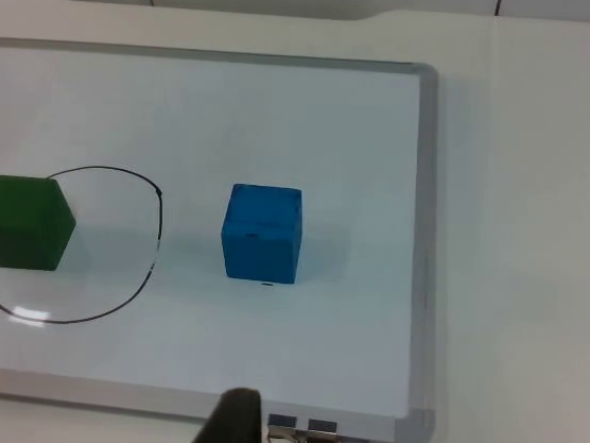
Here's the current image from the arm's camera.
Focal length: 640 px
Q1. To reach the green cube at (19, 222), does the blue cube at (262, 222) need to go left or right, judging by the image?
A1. left

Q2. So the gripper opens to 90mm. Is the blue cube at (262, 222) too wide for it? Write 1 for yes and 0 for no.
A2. 0

